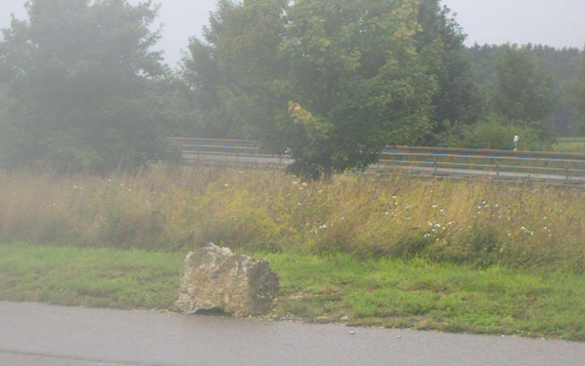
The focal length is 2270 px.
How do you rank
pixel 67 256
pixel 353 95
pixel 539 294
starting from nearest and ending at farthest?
pixel 539 294 < pixel 67 256 < pixel 353 95

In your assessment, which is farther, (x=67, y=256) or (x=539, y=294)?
(x=67, y=256)

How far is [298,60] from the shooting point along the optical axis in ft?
187

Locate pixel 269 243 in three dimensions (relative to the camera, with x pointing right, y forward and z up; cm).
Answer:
(-25, 2362, -63)

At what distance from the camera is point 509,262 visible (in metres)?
21.3

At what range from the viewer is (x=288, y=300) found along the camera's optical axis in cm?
1972

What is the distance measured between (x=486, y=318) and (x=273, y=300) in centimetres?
201

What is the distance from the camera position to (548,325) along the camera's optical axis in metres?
17.9

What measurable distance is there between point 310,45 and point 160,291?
33.7m

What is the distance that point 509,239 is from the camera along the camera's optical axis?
2158 centimetres

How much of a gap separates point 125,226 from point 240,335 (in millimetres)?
7357

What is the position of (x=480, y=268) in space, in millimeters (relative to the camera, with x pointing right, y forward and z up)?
(1763, 21317, -798)

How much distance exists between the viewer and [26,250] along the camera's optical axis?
2523cm

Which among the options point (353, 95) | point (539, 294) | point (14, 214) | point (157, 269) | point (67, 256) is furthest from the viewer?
point (353, 95)

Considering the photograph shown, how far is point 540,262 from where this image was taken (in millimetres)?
21166

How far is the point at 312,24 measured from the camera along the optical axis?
2176 inches

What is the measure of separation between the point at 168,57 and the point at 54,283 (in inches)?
2133

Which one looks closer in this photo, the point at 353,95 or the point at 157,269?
the point at 157,269

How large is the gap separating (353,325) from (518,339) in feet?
6.10

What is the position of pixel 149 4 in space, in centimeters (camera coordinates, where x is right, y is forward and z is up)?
(-483, 7654, 597)

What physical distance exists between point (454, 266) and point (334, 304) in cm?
206

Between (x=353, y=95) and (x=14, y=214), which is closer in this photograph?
(x=14, y=214)

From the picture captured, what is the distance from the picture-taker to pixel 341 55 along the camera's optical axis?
54.9m
